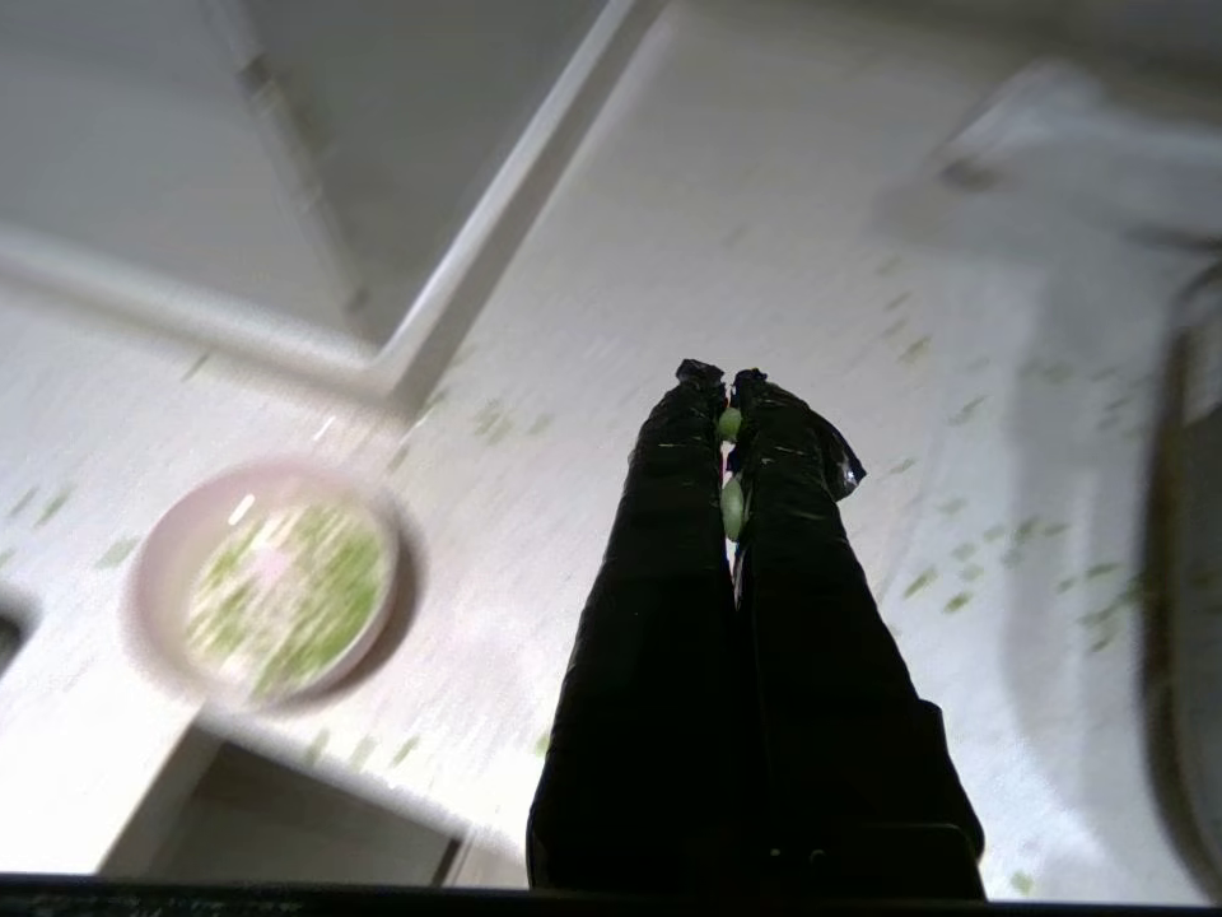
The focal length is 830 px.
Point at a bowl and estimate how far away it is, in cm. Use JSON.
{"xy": [261, 587], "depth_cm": 43.6}
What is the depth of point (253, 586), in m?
0.436
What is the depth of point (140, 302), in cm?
47.6
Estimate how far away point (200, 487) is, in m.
0.450
